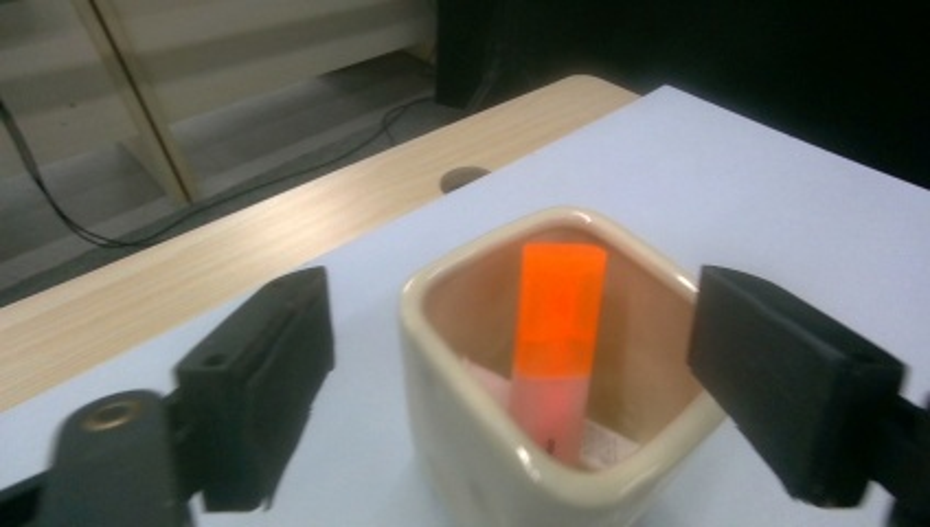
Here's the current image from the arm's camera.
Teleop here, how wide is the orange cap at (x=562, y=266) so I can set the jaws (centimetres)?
2.2 cm
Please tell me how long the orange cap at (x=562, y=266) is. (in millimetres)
40 mm
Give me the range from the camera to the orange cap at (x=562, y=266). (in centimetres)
13.6 cm
